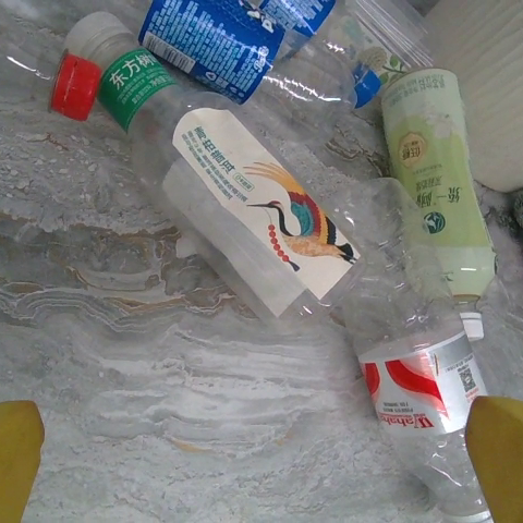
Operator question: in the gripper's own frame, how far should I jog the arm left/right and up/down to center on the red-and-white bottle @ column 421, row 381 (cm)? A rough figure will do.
right by 10; down by 10

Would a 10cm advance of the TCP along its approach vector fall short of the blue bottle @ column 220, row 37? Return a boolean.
true

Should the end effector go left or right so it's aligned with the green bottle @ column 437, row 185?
right

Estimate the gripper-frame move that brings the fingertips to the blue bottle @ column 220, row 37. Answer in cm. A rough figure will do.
left by 2; up by 8; forward by 22

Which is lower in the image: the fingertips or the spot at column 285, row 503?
the spot at column 285, row 503

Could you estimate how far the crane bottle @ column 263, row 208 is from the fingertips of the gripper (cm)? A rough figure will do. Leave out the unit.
14

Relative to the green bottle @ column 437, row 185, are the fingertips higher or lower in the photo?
lower

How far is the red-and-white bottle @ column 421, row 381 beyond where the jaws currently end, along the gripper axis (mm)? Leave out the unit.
123

